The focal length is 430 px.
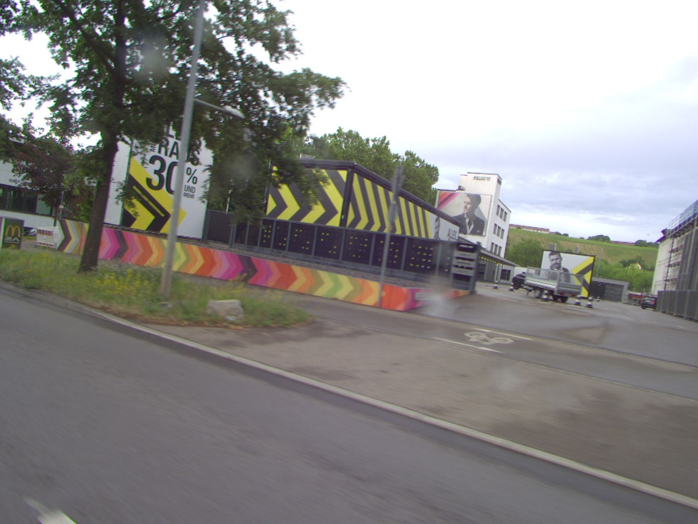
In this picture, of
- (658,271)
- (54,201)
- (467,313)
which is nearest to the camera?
(467,313)

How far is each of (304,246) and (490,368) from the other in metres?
16.4

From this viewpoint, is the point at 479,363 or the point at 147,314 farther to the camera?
the point at 147,314

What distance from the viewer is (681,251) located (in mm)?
57519

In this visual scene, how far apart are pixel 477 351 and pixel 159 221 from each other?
20.0 m

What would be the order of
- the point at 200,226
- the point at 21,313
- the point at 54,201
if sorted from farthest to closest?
the point at 54,201, the point at 200,226, the point at 21,313

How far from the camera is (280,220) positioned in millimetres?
28246

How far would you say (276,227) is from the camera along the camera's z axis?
76.6 ft

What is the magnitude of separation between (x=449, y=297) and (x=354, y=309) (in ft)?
16.8

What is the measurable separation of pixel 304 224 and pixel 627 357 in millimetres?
16169

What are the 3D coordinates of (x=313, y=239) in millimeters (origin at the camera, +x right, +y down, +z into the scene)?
(-1789, -1082, 22144)

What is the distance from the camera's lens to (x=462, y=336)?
31.2ft

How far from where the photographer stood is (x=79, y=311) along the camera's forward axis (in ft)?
29.2

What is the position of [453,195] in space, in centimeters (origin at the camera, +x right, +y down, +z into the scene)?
(1857, -1137, 7607)

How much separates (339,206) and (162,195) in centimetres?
968

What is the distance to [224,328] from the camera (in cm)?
830

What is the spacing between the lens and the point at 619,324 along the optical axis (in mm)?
14407

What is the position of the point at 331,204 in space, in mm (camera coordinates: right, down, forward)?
(-1046, -3383, 26410)

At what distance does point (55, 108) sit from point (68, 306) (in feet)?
15.4

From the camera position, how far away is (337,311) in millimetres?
11368

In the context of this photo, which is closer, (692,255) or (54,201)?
(54,201)

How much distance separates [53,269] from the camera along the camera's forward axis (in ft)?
41.6

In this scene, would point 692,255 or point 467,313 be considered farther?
point 692,255
